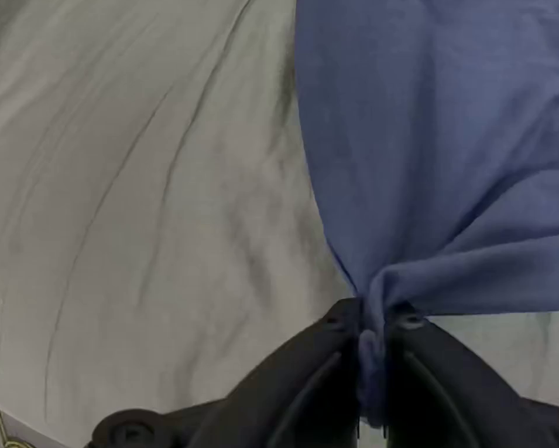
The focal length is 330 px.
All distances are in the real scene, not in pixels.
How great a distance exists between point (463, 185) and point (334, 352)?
138mm

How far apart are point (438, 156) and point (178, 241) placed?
15.7 cm

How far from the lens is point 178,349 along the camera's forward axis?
6.72 inches

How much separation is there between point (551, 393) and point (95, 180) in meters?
0.311

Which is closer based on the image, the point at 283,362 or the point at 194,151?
the point at 283,362

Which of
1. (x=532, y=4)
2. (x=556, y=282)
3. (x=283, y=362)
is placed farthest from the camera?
(x=532, y=4)

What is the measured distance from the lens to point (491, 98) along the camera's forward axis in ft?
0.574

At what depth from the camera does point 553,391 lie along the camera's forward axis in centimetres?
14.1

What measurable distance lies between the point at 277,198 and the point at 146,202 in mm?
79

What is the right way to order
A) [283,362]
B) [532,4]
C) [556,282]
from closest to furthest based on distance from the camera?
1. [283,362]
2. [556,282]
3. [532,4]

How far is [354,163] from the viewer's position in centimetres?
17.8

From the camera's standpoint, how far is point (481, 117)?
17.5cm

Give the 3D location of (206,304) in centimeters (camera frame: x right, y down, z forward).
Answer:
(-4.0, 4.3, 17.7)

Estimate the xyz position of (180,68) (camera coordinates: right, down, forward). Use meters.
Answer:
(-0.075, -0.105, 0.216)

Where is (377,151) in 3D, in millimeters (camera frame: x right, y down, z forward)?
(55, -40, 178)

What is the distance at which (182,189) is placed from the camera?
0.192 meters

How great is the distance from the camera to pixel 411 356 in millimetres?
76

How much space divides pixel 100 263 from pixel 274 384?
15.2cm

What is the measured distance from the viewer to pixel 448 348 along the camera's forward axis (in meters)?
0.074

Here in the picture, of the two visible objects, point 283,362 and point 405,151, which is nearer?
point 283,362

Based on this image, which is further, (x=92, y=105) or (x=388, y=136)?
(x=92, y=105)

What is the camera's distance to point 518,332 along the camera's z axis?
0.503ft

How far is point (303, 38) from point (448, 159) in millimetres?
131
